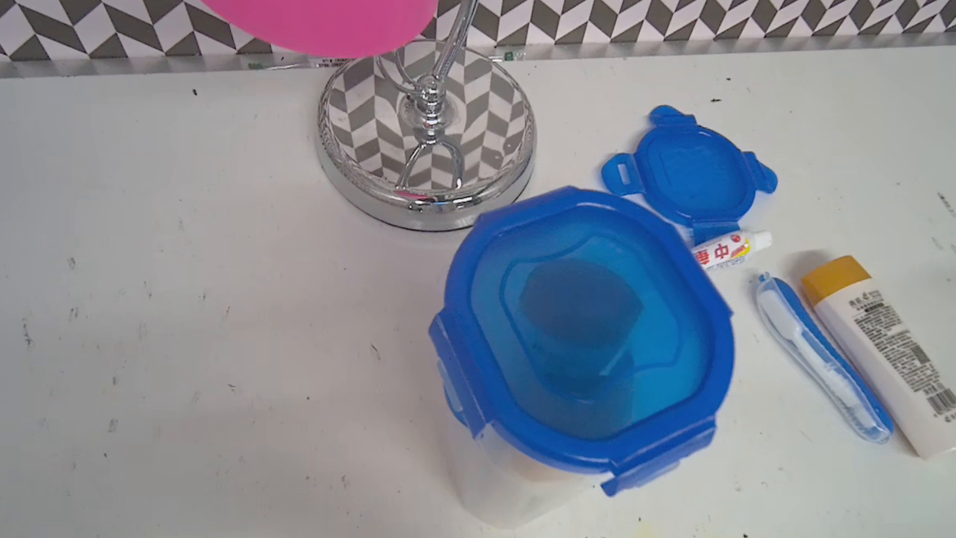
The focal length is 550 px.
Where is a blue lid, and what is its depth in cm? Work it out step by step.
Pixel: (579, 329)
Edge pixels: (449, 273), (726, 393)
Span in the image = √((726 - 449)² + (393 - 273)²) = 302 px
True span ≈ 8.4 cm
Distance from the camera = focal length × true span / span in the image = 550 × 8.4 / 302 = 15.3 cm
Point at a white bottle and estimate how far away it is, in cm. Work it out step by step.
Pixel: (863, 323)
Edge pixels: (865, 377), (915, 341)
Span in the image = √((915 - 865)² + (377 - 341)²) = 62 px
True span ≈ 3.5 cm
Distance from the camera = focal length × true span / span in the image = 550 × 3.5 / 62 = 31.0 cm
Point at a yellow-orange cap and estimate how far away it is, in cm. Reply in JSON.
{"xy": [841, 271], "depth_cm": 34.1}
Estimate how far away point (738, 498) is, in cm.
29.2
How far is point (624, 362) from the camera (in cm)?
16.1
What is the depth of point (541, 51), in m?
0.444
